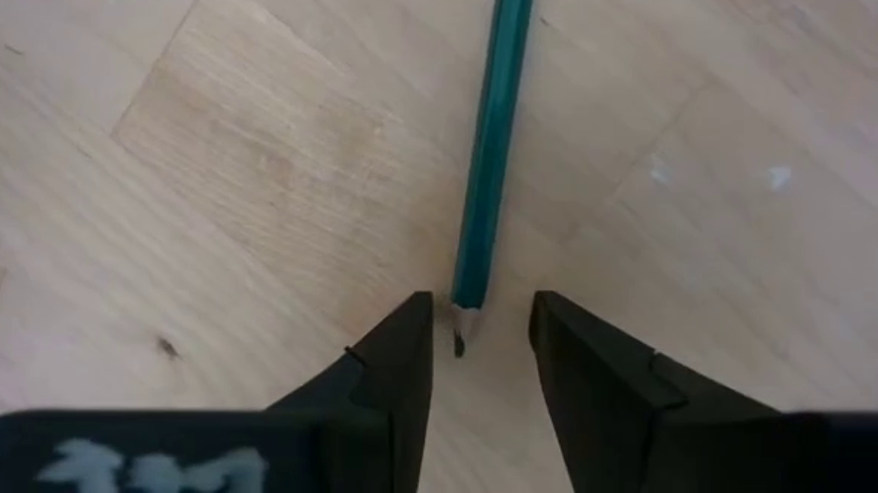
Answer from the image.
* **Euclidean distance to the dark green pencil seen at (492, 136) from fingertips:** 3.9 centimeters
